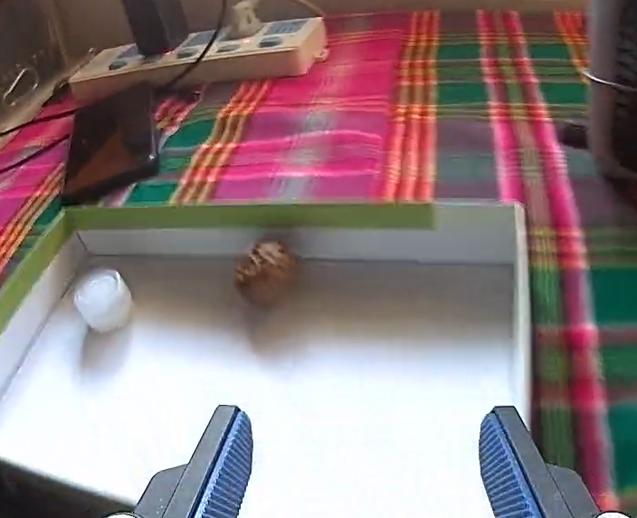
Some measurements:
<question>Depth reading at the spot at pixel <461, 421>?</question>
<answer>19.1 cm</answer>
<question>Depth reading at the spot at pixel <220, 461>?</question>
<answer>9.7 cm</answer>
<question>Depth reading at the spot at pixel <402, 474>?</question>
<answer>18.1 cm</answer>
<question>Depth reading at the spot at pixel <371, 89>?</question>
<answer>39.8 cm</answer>
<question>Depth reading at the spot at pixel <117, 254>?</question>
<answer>30.2 cm</answer>
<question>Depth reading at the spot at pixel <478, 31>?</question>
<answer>45.5 cm</answer>
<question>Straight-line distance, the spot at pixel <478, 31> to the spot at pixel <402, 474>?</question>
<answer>40.7 cm</answer>
